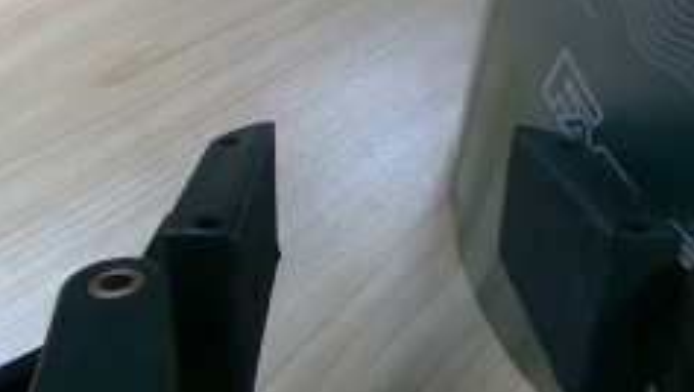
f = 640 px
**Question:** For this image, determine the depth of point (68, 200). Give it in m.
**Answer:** About 0.179 m

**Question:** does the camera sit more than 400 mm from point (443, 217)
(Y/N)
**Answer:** N

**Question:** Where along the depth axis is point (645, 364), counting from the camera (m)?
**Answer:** About 0.078 m

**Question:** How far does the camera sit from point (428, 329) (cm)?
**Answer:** About 16.9 cm

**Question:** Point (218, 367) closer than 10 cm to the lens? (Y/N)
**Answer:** Y

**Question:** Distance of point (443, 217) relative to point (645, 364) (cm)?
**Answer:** About 10.8 cm

